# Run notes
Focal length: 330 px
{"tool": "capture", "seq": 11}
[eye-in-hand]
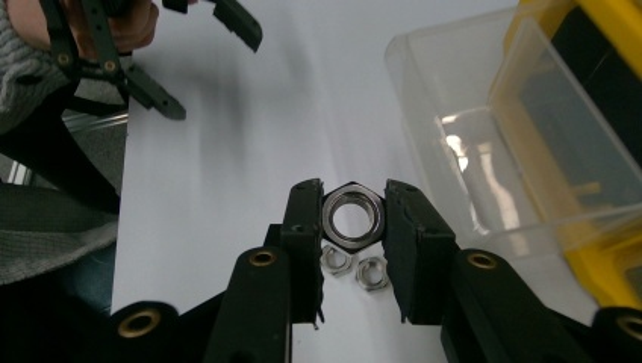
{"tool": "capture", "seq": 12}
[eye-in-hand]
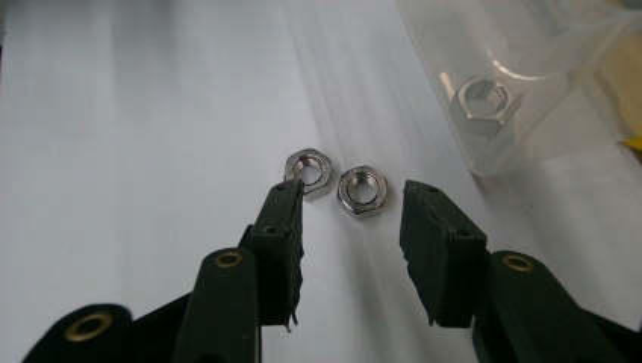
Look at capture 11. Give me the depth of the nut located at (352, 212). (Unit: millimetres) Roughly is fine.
248 millimetres
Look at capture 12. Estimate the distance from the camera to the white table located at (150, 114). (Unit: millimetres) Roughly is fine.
187 millimetres
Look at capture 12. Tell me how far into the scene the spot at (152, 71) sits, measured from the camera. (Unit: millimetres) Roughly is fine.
198 millimetres
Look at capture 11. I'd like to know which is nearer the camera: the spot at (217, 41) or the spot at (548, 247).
the spot at (548, 247)
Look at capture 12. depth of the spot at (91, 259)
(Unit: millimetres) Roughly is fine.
160 millimetres
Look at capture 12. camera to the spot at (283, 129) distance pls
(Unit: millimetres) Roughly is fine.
175 millimetres
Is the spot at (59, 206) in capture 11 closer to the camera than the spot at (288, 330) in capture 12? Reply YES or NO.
NO
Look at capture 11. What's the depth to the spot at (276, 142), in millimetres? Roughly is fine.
289 millimetres
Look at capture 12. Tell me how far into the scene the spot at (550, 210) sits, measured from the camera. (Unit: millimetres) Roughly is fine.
146 millimetres
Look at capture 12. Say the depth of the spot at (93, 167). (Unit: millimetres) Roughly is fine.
179 millimetres
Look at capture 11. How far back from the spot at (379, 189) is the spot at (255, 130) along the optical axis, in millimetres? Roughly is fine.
43 millimetres
